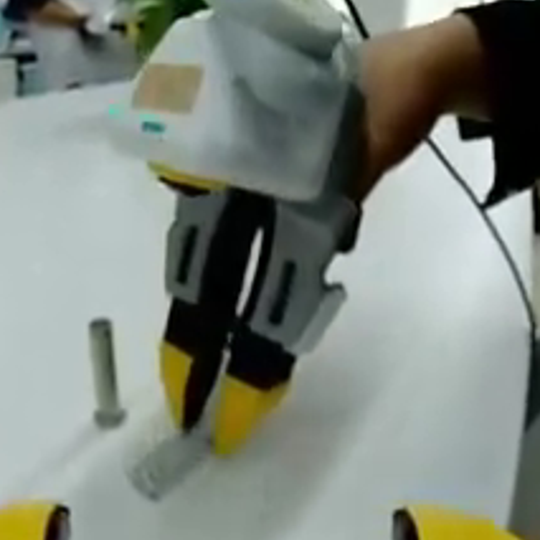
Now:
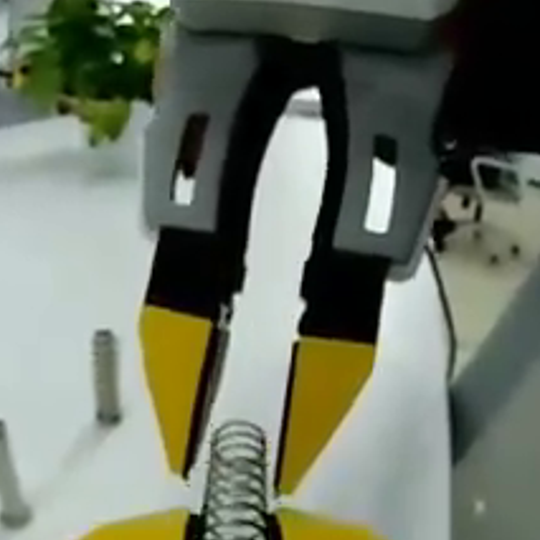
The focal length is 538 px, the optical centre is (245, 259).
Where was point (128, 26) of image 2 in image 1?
out of view
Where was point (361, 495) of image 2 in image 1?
[437, 436]
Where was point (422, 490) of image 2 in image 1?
[495, 439]
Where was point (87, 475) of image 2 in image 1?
hidden
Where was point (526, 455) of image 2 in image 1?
out of view
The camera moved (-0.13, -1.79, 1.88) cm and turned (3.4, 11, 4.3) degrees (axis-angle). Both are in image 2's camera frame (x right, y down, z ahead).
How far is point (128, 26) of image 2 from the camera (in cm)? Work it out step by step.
Same point in image 1: out of view, so can't triangulate
Depth ~ 82.8 cm
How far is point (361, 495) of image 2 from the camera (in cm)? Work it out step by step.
Same point in image 1: (437, 436)
Lens distortion: too large to triangulate
Depth ~ 25.4 cm
